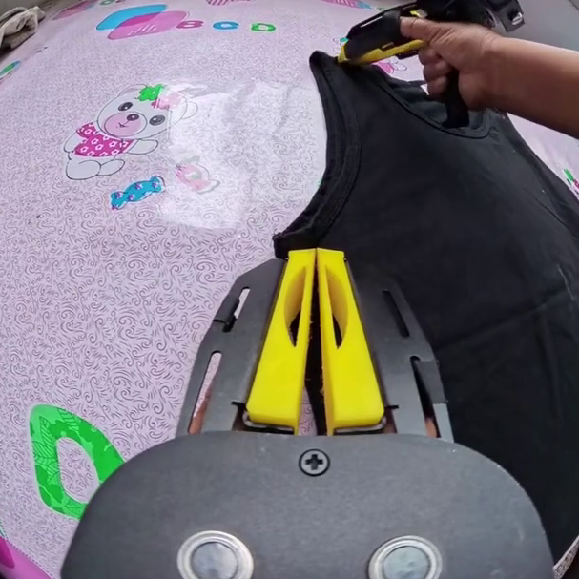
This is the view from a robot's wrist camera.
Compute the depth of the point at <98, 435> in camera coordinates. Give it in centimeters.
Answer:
About 16.1cm from the camera.
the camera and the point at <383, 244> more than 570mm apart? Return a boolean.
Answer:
False
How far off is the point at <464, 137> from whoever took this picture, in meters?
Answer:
It's 0.306m away.
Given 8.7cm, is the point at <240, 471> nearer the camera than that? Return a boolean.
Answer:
True
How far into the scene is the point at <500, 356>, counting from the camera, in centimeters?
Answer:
21.7cm.
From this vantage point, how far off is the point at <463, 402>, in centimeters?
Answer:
Maybe 20.2cm.
